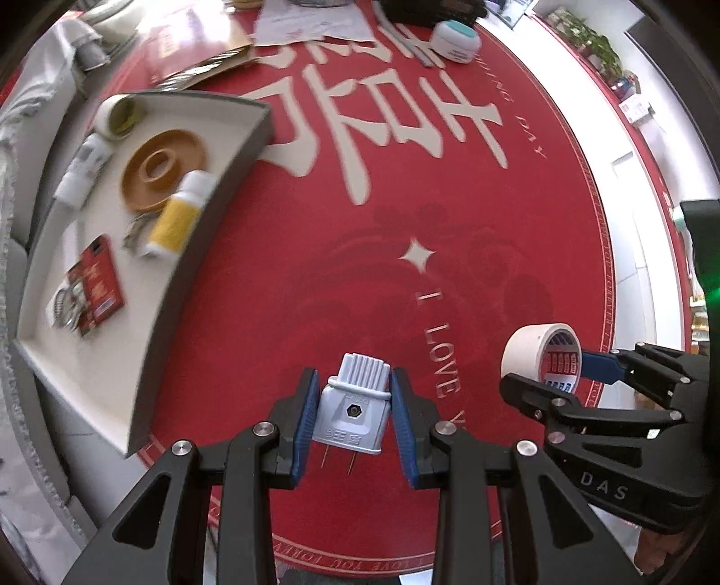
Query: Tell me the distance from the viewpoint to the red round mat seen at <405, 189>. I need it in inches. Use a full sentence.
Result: The red round mat seen at <405, 189> lies at roughly 8.2 in from the camera.
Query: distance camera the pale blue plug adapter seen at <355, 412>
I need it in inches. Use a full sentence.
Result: Measured from the camera, the pale blue plug adapter seen at <355, 412> is 4.3 in away.
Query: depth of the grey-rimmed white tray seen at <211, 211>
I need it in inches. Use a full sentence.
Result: The grey-rimmed white tray seen at <211, 211> appears at a camera distance of 6.4 in.
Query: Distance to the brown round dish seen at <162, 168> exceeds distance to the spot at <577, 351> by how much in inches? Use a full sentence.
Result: Compared with the spot at <577, 351>, the brown round dish seen at <162, 168> is farther from the lens by 1.3 in.
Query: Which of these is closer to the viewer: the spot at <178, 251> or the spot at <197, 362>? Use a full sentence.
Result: Between the spot at <197, 362> and the spot at <178, 251>, the nearer to the camera turns out to be the spot at <178, 251>.
